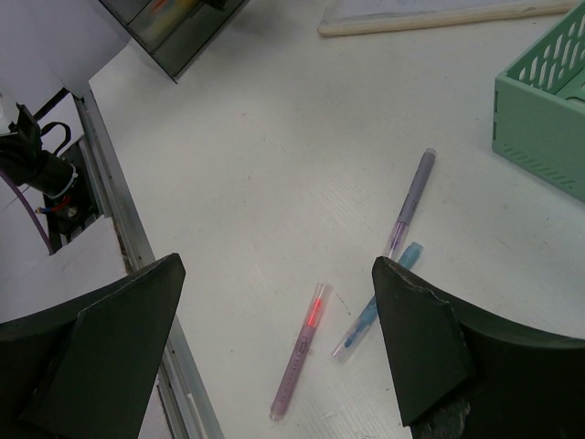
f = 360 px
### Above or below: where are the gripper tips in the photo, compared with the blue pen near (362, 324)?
Above.

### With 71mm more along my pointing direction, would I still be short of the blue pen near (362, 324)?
No.

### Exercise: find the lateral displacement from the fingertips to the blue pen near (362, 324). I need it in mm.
Right: 64mm.

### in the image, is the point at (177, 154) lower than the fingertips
No.

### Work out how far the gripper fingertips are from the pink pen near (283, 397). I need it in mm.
198mm.

